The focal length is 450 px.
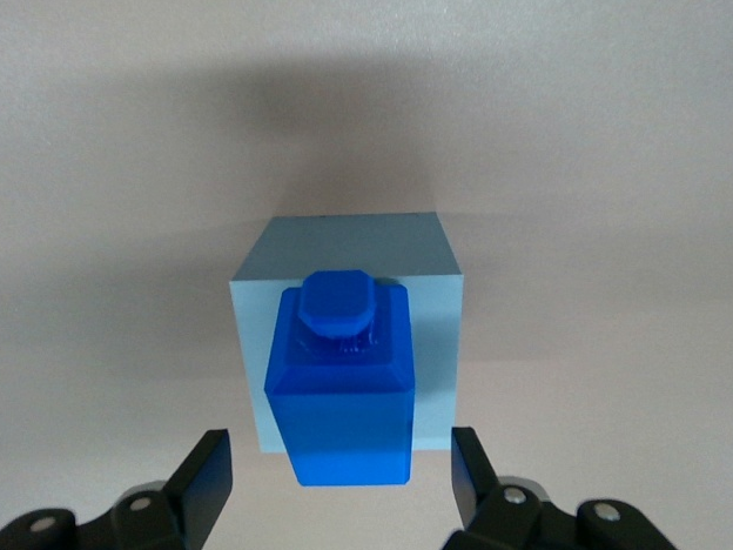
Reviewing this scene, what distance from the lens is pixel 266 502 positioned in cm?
34.0

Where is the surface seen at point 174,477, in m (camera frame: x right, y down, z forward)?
(-0.049, 0.052, 0.115)

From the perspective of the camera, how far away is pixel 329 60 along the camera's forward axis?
21.4 centimetres

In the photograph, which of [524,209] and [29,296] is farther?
[29,296]

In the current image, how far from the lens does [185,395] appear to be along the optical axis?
0.299 m

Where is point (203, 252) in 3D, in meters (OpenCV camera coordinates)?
(-0.092, -0.013, 0.256)

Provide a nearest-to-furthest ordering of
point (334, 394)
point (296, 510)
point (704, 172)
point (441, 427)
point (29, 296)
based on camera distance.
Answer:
point (334, 394) → point (441, 427) → point (704, 172) → point (29, 296) → point (296, 510)

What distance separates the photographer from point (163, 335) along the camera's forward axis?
279 mm

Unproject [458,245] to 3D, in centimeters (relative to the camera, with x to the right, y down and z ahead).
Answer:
(5.1, -1.7, 25.2)

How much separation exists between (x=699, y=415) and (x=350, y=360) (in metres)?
0.292

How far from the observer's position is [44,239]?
0.254 metres

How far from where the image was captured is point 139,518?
96 mm

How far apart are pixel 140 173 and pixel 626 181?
25.6 centimetres

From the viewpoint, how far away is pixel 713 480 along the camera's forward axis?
32.6 cm

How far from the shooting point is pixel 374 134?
0.228m

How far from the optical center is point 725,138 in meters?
0.226

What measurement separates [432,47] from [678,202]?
0.513 ft

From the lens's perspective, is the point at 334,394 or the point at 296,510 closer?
the point at 334,394

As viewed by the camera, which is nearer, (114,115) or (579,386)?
(114,115)

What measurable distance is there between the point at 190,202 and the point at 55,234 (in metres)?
0.081

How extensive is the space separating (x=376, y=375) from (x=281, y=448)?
0.329ft

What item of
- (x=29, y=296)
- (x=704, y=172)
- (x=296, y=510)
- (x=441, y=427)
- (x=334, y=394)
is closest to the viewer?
(x=334, y=394)

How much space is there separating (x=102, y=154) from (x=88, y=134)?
0.011 m
